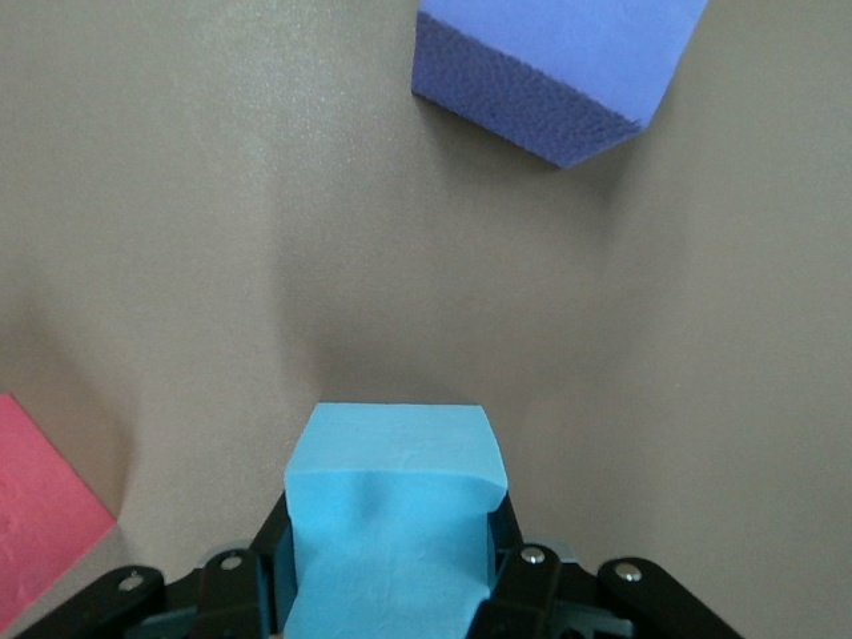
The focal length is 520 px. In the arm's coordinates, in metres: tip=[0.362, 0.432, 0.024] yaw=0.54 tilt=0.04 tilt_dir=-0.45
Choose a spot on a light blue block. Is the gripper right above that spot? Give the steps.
Light blue block: at (390, 514)
Going straight down, the gripper lands at: (395, 509)
Gap right in the picture ≈ 0.001 m
Gap up in the picture ≈ 0.017 m
Picture right, in the arm's axes = (cos(yaw), sin(yaw)) = (cos(0.54), sin(0.54)) = (0.858, 0.514)
Picture up, in the arm's axes = (-sin(yaw), cos(yaw)) = (-0.514, 0.858)
Move = gap right × picture right + gap up × picture up = 0.001 × (0.858, 0.514) + 0.017 × (-0.514, 0.858) = (-0.008, 0.015) m
Target = tip + move = (0.362, 0.432) + (-0.008, 0.015) = (0.354, 0.447) m
Length of the move = √((-0.008)² + 0.015²) = 0.017 m
Lined up (within 0.02 m)? 0.017 < 0.02, so yes
